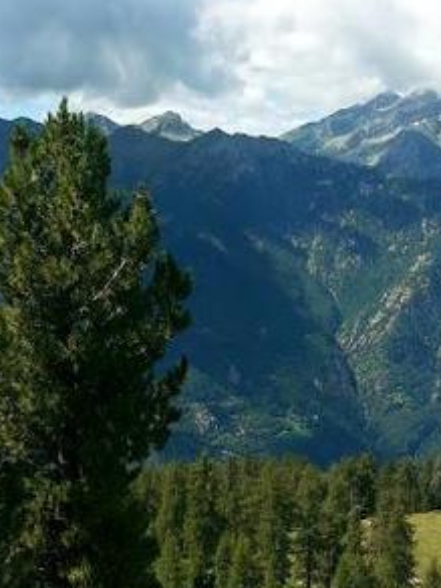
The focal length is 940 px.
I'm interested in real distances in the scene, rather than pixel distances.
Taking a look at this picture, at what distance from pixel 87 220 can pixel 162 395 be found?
513 centimetres

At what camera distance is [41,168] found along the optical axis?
26.0 m

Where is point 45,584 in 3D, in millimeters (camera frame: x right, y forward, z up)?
(-4274, 23231, -7044)

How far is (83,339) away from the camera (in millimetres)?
23925

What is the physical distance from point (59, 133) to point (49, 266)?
166 inches

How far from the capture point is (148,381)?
25.2 m

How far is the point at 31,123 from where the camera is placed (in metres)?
28.4

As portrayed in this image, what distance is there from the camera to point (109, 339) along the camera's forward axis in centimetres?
2433

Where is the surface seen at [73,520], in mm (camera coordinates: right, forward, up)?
(-3617, 23341, -5527)

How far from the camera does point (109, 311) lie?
2473cm

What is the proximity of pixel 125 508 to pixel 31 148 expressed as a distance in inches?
397

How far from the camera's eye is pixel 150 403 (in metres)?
25.0

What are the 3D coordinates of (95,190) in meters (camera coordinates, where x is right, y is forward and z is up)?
(-3.41, 25.35, 2.82)

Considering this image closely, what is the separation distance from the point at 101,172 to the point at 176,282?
12.4 feet

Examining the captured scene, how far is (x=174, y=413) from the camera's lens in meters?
25.8

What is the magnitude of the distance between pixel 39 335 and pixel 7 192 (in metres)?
4.26

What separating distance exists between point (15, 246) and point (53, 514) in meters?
6.89

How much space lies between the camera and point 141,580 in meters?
23.9
